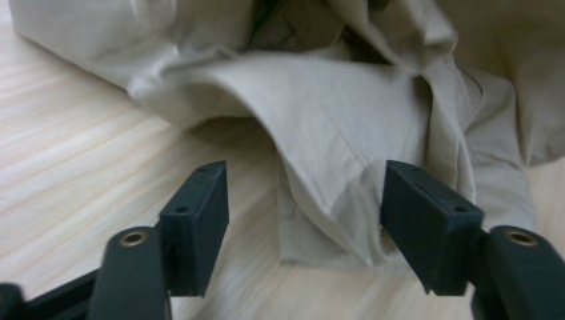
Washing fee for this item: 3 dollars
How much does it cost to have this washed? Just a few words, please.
3 dollars

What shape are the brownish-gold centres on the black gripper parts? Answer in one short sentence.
They are round.

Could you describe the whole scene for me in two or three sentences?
A crumpled, pale greyish-beige piece of fabric lies on a light surface with a wood-like grain. Two black gripper fingers reach in from the bottom of the view, one on either side of a fold. The picture is a little blurry.

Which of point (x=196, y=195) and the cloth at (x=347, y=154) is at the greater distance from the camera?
The cloth at (x=347, y=154).

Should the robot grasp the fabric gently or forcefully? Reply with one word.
Gently

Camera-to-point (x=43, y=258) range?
10.5 centimeters.

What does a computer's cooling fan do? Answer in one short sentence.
It moves air through the computer to carry heat away from its parts.

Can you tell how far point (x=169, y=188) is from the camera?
13.3 centimeters.

